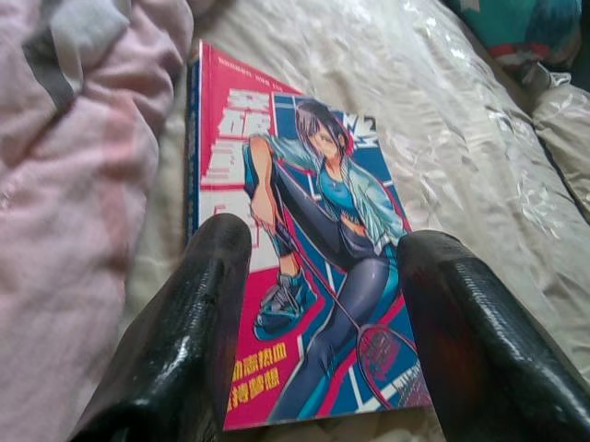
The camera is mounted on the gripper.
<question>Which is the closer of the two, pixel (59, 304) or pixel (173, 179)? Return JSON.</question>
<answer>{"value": "pixel (59, 304)"}</answer>
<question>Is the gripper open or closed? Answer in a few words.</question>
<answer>It is open.</answer>
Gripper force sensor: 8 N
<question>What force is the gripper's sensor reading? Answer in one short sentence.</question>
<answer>The gripper's force sensor reads 8 N.</answer>
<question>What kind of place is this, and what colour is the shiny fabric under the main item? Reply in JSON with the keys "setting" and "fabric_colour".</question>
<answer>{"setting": "bed or similar soft furnishing", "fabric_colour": "cream"}</answer>
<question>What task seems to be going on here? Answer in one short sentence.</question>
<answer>The gripper seems to be about to pick up a comic book.</answer>
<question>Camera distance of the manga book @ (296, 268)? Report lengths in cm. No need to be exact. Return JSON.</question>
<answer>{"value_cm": 18}</answer>
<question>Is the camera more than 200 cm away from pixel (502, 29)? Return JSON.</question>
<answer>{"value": false}</answer>
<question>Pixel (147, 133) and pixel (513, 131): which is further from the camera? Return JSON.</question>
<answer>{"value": "pixel (513, 131)"}</answer>
